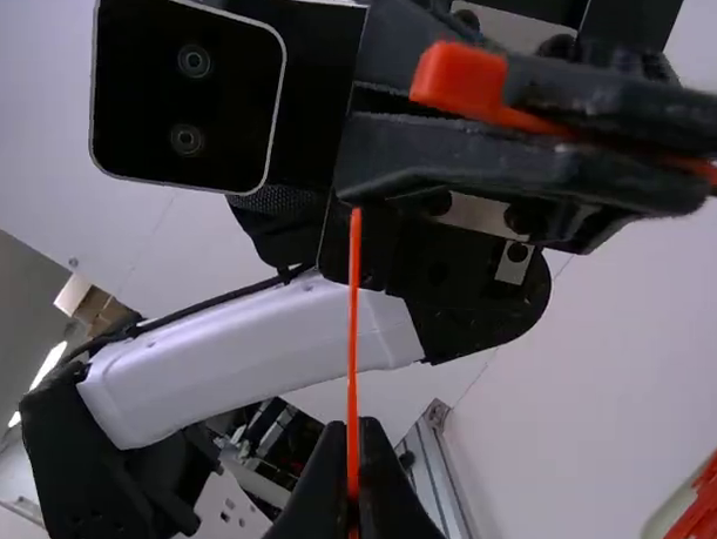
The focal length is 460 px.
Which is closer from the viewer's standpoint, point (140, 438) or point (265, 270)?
point (140, 438)

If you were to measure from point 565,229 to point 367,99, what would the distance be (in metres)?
0.051

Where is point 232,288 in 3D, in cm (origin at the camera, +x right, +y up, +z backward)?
(-21.3, -3.2, -77.7)

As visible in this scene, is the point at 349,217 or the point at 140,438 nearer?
the point at 349,217

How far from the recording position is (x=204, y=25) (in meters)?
0.104

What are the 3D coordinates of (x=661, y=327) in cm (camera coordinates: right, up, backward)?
(34.9, -6.6, -52.8)

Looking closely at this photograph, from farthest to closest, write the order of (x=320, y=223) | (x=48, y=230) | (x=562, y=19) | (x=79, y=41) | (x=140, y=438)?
(x=48, y=230) → (x=79, y=41) → (x=140, y=438) → (x=320, y=223) → (x=562, y=19)

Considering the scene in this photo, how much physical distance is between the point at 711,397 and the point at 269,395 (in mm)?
427

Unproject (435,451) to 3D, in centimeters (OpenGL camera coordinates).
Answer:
(12.5, -29.5, -74.2)

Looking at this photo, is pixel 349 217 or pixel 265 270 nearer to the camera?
pixel 349 217

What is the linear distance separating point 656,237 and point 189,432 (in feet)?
2.061

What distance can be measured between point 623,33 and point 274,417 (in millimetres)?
1853

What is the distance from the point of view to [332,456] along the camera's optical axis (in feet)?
0.243

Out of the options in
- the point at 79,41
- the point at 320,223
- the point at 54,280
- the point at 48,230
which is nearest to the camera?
the point at 320,223

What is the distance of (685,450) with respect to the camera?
0.421m

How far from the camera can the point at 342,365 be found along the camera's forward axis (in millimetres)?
226

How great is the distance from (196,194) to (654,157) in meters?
0.762

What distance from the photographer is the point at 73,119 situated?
70.9 cm

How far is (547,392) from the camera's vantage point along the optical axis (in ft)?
2.073

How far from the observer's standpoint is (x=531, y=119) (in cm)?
4.9

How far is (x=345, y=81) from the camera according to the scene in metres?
0.131

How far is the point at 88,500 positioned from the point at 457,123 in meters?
0.279

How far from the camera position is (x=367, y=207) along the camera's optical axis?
0.113 metres
